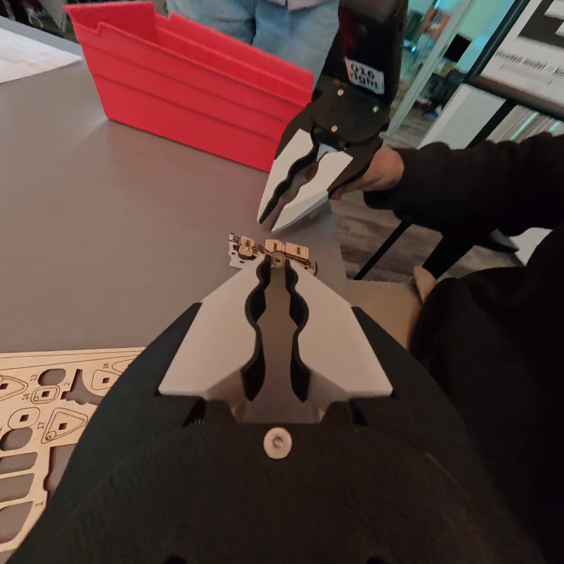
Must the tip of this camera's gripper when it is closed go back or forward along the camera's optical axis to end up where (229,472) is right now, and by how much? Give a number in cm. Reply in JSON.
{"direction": "back", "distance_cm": 10.7}

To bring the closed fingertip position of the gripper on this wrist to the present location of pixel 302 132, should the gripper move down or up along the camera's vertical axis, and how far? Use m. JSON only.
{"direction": "up", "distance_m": 0.135}

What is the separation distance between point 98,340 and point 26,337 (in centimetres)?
4.0

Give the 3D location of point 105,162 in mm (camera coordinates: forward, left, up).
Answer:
(276, 205, 139)

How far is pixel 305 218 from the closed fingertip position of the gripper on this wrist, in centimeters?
19.4

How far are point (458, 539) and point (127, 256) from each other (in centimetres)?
24.9

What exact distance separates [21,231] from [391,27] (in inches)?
12.48

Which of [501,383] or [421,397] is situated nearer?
[421,397]

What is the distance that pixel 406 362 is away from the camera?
73 millimetres

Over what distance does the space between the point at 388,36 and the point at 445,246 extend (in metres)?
0.411

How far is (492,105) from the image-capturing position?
2.104 meters

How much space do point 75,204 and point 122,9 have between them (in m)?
0.306

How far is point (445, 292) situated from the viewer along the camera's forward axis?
32.4 centimetres

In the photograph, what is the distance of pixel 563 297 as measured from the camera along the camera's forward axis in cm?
20.9

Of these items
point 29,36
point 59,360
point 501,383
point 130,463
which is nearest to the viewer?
point 130,463

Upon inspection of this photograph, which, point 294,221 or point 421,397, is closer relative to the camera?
point 421,397

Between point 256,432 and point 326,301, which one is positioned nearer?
point 256,432

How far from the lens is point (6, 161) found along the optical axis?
23.4 cm

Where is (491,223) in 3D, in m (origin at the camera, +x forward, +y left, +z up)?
(0.349, -0.309, 0.086)

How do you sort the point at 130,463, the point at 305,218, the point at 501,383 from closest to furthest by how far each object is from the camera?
the point at 130,463
the point at 501,383
the point at 305,218

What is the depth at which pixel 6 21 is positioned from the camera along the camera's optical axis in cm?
41.6

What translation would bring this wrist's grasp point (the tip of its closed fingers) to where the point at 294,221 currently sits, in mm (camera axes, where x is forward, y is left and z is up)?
(82, -13, 46)

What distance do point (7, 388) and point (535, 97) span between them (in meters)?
0.917

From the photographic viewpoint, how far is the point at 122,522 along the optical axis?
0.132 ft

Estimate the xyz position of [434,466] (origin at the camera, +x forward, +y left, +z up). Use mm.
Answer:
(47, -30, -37)

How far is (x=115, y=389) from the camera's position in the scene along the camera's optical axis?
64 millimetres

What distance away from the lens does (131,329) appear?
176 mm
